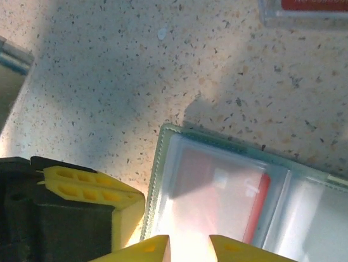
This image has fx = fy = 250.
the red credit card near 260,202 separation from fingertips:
2 in
